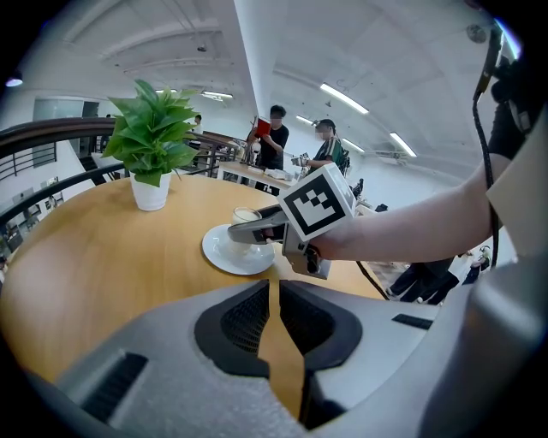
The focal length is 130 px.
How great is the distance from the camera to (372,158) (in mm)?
4979

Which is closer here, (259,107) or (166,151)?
(166,151)

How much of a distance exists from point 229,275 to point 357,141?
6.878 meters

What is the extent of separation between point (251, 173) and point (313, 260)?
4.096 feet

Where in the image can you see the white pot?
(151, 192)

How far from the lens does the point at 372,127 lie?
3215mm

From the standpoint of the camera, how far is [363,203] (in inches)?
199.85

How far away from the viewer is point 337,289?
0.796ft

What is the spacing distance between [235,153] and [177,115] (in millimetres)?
3005

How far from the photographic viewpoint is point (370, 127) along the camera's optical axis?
3.306 metres

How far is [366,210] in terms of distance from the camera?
254.2 cm

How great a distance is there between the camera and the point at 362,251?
0.150 metres

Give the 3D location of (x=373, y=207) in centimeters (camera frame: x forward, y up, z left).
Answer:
(479.6, 46.2, -430.1)

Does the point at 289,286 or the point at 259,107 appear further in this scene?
the point at 259,107

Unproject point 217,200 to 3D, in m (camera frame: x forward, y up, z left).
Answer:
(0.434, 0.062, 0.200)

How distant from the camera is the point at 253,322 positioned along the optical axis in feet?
0.261

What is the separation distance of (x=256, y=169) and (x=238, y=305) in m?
1.585

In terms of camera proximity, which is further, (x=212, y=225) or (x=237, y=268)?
(x=212, y=225)
